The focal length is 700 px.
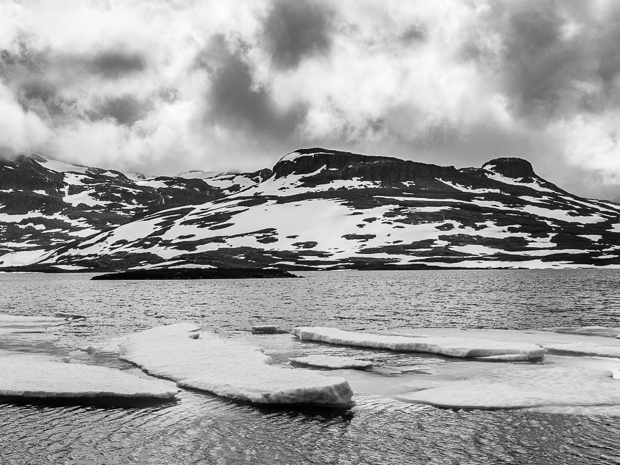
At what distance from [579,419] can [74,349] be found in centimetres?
2754

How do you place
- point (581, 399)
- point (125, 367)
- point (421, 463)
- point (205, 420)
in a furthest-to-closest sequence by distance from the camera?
point (125, 367), point (581, 399), point (205, 420), point (421, 463)

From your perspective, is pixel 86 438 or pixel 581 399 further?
pixel 581 399

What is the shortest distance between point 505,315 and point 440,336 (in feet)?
88.1

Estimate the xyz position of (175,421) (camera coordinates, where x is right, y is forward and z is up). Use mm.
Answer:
(-4548, 23341, -6255)

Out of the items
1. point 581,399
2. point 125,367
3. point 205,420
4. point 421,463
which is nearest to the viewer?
point 421,463

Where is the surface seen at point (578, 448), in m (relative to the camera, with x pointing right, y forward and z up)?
(7.39, 21.93, -6.01)

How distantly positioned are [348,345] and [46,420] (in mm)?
25252

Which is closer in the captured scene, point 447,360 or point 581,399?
point 581,399

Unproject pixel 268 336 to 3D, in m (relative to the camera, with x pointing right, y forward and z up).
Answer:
(-3.14, 50.51, -7.36)

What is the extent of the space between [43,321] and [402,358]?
35552 mm

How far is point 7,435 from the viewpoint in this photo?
68.5ft

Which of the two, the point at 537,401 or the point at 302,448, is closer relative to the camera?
the point at 302,448

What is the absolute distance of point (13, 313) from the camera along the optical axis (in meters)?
73.1

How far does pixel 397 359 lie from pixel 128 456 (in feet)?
74.5

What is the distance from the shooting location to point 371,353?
4202 cm

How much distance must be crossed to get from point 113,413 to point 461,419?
11819mm

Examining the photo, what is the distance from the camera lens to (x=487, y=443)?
2219 cm

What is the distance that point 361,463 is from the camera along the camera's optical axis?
1988cm

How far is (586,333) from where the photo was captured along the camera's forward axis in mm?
54280

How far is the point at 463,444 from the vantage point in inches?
868

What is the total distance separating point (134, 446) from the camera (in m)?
20.2

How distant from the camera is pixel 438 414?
2588cm
